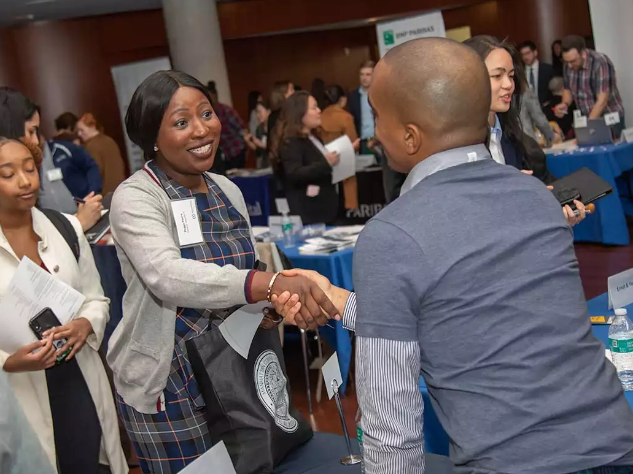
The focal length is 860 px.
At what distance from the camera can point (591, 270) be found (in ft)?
21.9

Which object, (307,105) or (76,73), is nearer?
(307,105)

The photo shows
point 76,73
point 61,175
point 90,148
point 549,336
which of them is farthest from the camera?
point 76,73

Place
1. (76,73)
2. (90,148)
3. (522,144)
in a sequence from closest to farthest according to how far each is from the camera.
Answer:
(522,144), (90,148), (76,73)

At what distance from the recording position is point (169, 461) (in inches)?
84.4

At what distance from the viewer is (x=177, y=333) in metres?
2.10

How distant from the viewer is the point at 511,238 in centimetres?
130

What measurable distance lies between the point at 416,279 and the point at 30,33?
1326 cm

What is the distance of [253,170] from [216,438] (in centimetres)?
818

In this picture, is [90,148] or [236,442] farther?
[90,148]

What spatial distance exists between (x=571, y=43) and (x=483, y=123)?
832cm

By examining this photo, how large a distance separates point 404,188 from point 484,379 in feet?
1.09

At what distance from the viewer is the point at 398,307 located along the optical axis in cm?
131

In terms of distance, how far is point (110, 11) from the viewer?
13370 millimetres

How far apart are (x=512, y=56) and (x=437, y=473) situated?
180 cm

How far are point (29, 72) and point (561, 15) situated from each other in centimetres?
835

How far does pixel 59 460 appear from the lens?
274cm

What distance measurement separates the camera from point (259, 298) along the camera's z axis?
1960mm

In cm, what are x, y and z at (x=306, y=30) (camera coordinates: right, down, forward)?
(-22, -421, 1769)

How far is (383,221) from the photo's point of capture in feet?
4.33

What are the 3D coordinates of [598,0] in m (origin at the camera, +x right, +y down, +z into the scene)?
(2.72, -2.28, 8.58)

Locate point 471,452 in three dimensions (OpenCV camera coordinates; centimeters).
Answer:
(23, 32, 130)

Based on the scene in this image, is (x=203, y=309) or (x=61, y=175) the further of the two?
(x=61, y=175)
